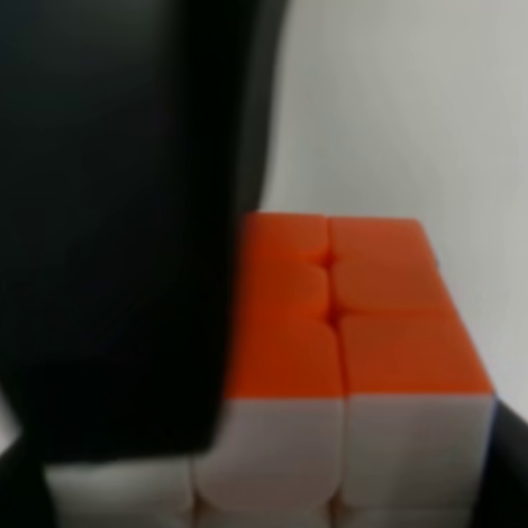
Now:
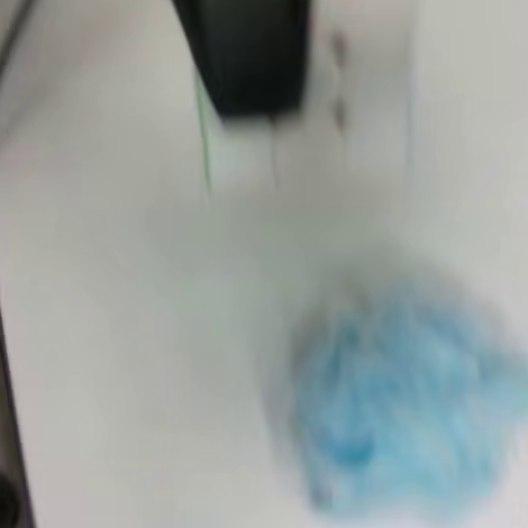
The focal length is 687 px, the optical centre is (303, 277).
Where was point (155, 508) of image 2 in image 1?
out of view
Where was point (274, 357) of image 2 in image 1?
out of view
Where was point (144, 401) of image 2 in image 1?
out of view
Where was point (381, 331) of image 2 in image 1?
out of view
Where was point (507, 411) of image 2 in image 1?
out of view
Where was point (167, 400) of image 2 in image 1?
out of view
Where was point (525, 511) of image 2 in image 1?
out of view
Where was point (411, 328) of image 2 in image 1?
out of view
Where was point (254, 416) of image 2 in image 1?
out of view
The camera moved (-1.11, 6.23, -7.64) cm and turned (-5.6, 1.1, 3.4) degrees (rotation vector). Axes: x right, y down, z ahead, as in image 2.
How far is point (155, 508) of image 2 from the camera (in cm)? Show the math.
Same point in image 1: out of view, so can't triangulate
Depth by eye ≈ 40.5 cm
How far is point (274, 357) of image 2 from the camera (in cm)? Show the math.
Same point in image 1: out of view, so can't triangulate
Depth by eye ≈ 43.9 cm
